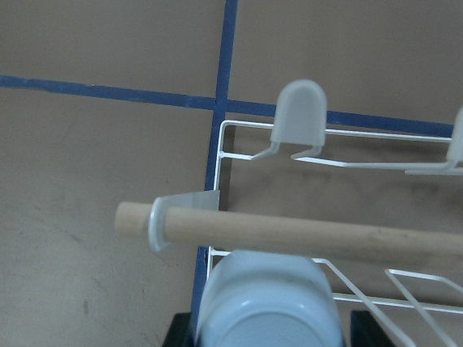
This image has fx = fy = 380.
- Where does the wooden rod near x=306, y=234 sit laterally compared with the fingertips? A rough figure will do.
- 10 millimetres right
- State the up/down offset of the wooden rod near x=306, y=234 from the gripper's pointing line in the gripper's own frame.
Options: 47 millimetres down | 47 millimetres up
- 47 millimetres up
